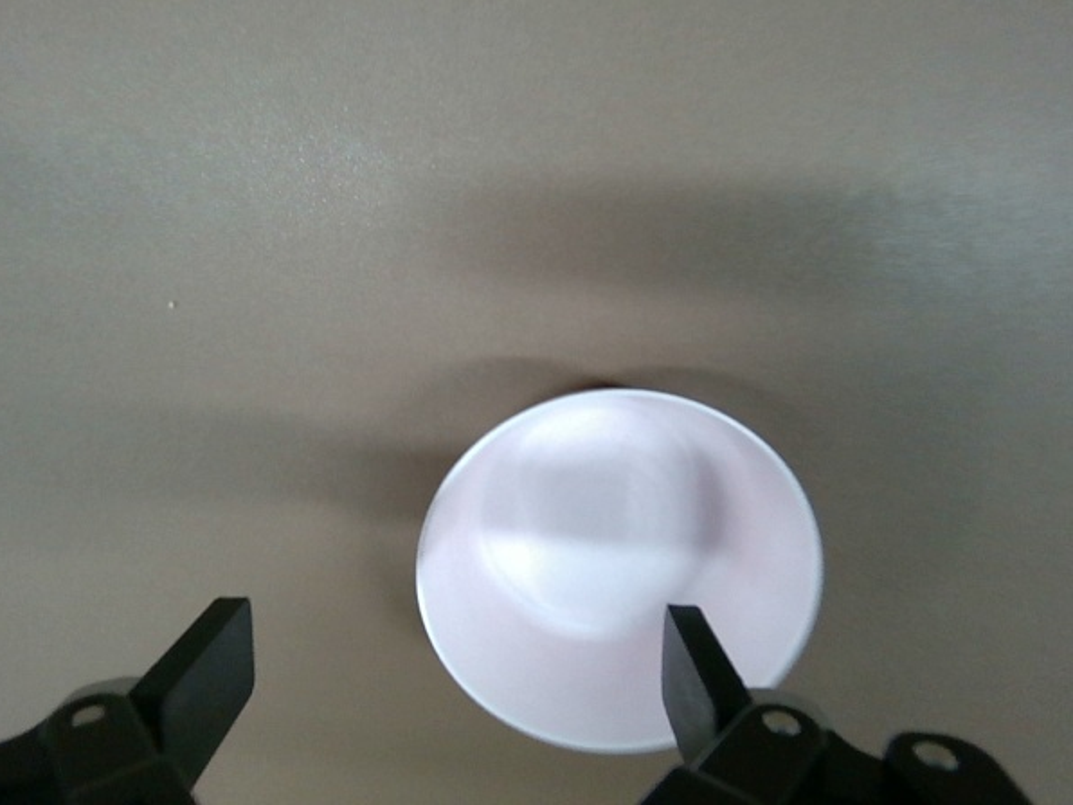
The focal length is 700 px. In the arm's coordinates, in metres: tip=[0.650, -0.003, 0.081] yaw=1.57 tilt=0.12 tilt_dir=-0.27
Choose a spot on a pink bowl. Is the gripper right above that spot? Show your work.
Pink bowl: pixel (618, 562)
Going straight down, the gripper lands at: (479, 517)
Gap right in the picture: about 0.049 m
Gap up in the picture: about -0.021 m
Picture right, in the arm's axes = (cos(yaw), sin(yaw)) = (cos(1.57), sin(1.57)) = (0.001, 1.000)
Picture up, in the arm's axes = (-sin(yaw), cos(yaw)) = (-1.000, 0.001)
Move = gap right * picture right + gap up * picture up = 0.049 * (0.001, 1.000) + (-0.021) * (-1.000, 0.001) = (0.021, 0.049) m
Target = tip + move = (0.650, -0.003) + (0.021, 0.049) = (0.671, 0.046) m
Distance to move = sqrt(0.021^2 + 0.049^2) = 0.053 m
Lined up (within 0.02 m)? 0.053 >= 0.02, so no
